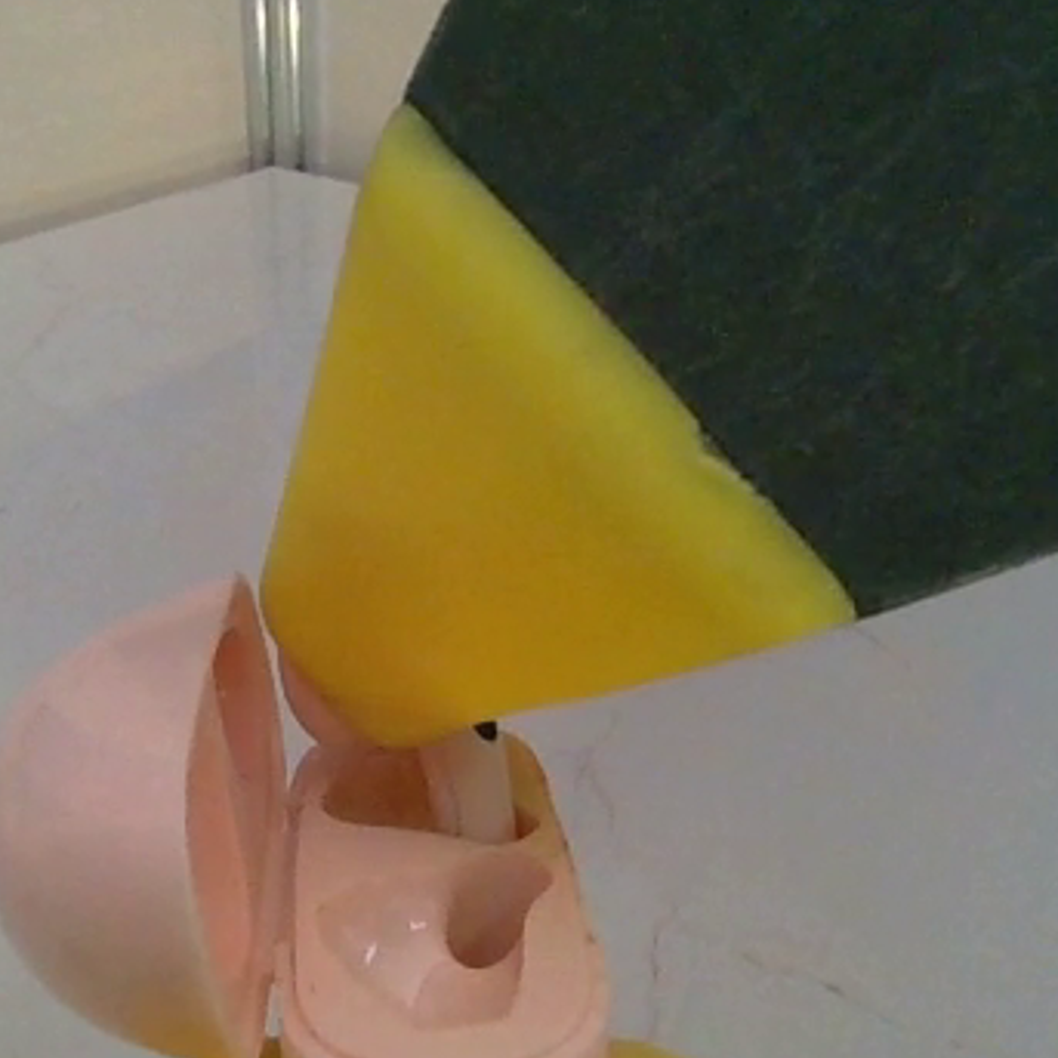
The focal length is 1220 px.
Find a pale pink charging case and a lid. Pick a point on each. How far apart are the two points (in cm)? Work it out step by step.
Pale pink charging case: at (161, 874), depth ~ 6.5 cm
Lid: at (134, 781), depth ~ 6.8 cm
Difference in the image plane ~ 0.5 cm
Depth difference = 6.8 - 6.5 = 0.3 cm
Straight-line distance = sqrt(difference in the image plane**2 + depth difference**2) = sqrt(0.5**2 + 0.3**2) = 0.6 cm
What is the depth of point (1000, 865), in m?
0.264
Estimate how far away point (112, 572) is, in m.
0.355
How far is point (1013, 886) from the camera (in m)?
0.259
